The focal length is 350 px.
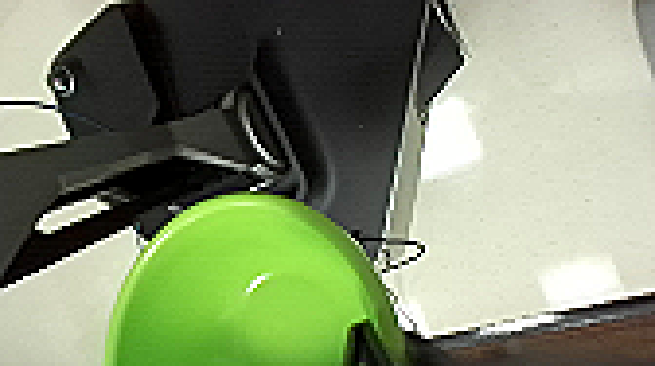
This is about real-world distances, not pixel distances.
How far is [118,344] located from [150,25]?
58.4cm

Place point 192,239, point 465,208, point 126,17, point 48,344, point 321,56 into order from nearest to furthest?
point 192,239
point 321,56
point 126,17
point 465,208
point 48,344

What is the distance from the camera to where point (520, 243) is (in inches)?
28.58

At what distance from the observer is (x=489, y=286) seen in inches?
30.03

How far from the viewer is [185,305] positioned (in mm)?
181

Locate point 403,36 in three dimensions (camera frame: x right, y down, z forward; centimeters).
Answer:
(9.1, -17.3, 41.6)

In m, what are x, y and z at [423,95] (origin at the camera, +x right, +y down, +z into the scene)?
(0.132, -0.121, 0.484)

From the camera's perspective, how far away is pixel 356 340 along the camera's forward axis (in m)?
0.140

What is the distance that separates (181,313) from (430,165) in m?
0.647

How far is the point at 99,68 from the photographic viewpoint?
59.5cm

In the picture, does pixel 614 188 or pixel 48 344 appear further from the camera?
pixel 48 344

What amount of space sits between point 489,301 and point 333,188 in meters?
0.532

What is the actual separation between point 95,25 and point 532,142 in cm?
80.6

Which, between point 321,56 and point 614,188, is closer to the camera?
point 321,56

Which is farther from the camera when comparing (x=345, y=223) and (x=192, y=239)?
(x=345, y=223)

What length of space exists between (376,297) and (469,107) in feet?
2.065

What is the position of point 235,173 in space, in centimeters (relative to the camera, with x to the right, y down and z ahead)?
(-10.6, -1.1, 41.1)

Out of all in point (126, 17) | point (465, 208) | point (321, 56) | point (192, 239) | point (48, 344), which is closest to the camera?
point (192, 239)

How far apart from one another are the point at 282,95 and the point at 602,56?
570 millimetres

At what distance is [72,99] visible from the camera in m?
0.632

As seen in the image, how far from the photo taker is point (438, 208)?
759 millimetres

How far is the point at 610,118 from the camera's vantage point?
635 mm

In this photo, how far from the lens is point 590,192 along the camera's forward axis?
2.198ft
